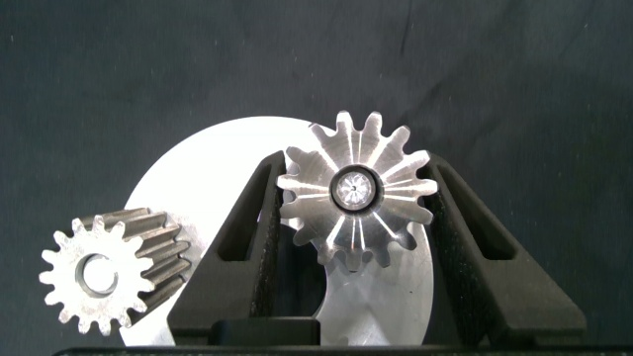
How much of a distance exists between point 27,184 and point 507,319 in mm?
194

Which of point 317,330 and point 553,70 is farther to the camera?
point 553,70

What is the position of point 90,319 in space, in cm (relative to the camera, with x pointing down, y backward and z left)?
(4.9, -11.0, 8.0)

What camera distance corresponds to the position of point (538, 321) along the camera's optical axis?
0.207 ft

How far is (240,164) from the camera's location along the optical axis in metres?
0.130

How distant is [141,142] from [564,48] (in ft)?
0.603

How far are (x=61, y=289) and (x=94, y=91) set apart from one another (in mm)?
86

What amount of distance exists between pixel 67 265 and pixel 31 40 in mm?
109

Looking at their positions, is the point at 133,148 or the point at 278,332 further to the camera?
the point at 133,148

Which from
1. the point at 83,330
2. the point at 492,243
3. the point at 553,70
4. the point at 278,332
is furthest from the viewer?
the point at 553,70

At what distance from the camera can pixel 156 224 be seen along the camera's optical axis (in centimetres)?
12.5

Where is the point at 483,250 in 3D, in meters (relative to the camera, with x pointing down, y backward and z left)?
(0.020, -0.087, -0.044)

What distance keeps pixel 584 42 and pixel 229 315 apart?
16.4 cm

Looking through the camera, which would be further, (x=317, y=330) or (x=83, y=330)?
(x=83, y=330)

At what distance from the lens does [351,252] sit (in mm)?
96

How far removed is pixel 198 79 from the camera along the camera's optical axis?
0.460ft

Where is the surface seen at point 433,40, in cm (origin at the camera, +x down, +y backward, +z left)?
(-5.8, -13.3, -4.7)

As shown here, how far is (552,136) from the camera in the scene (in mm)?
131

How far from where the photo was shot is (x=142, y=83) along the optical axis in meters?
0.142

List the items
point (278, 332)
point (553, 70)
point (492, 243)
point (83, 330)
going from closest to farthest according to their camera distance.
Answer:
point (278, 332) < point (492, 243) < point (83, 330) < point (553, 70)

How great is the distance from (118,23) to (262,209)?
118 millimetres

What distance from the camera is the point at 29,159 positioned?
14.7 cm

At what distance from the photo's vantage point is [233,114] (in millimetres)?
140
